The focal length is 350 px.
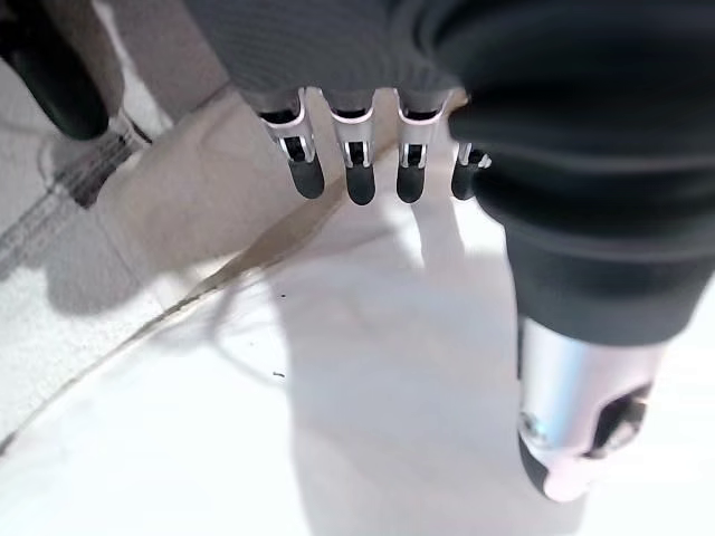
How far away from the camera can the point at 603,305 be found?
8.6cm

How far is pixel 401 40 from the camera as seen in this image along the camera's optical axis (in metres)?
0.073

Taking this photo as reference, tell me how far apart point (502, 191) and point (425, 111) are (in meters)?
0.096

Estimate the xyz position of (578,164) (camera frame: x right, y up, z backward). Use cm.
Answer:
(3.9, 2.2, -6.4)

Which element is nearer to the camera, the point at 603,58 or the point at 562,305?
the point at 603,58

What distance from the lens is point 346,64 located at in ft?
0.269

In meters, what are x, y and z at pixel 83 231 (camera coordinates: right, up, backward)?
(-0.430, 0.086, -0.535)

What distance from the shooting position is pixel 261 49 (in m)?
0.084

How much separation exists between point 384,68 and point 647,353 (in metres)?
0.120

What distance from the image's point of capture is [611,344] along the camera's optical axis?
10.9 centimetres

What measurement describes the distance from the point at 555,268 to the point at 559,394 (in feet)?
0.256

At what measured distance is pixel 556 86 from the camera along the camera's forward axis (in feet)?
0.198

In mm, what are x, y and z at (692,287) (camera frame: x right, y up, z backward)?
(92, 0, -99)

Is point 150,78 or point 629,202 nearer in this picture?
point 629,202

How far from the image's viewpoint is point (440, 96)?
0.550 feet

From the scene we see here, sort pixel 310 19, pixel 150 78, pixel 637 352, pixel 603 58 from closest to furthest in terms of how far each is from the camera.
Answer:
pixel 603 58, pixel 310 19, pixel 637 352, pixel 150 78

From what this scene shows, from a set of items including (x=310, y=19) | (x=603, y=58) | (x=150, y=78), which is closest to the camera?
(x=603, y=58)

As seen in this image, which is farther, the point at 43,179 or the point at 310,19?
the point at 43,179

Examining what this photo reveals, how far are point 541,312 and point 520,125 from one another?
0.056 m

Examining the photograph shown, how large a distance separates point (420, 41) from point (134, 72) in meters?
0.620

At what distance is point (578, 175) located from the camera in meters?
0.067

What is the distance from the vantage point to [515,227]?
81 millimetres

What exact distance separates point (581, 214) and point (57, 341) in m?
0.729
